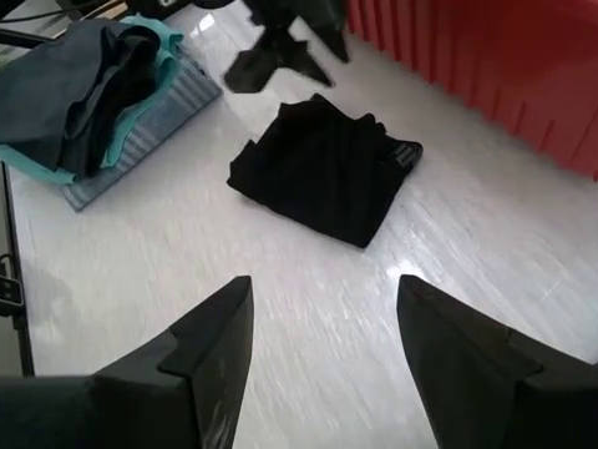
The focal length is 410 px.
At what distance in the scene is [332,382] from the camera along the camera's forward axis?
1.371 feet

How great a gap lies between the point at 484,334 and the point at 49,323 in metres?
0.605

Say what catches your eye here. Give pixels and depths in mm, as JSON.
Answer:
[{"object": "black folded garment", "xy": [322, 168], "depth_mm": 501}]

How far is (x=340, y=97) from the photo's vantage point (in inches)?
22.19

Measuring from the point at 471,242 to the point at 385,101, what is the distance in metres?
0.220

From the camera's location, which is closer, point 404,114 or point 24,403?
point 24,403

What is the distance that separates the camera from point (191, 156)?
0.595 meters

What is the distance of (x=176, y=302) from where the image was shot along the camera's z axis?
1.647 ft

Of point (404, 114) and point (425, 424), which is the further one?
point (404, 114)

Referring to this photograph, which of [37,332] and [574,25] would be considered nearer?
[574,25]

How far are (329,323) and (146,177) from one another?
35.4cm

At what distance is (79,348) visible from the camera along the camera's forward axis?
50.8 centimetres

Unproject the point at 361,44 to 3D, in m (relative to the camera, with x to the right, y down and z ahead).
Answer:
(0.091, -0.263, 0.592)

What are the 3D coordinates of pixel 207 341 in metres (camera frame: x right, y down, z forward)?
(-0.015, 0.020, 0.067)

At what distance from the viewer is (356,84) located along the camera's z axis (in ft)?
1.857

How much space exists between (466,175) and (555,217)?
10.0cm

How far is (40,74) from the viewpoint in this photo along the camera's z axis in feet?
1.963

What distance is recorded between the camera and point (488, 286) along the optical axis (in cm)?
42.1
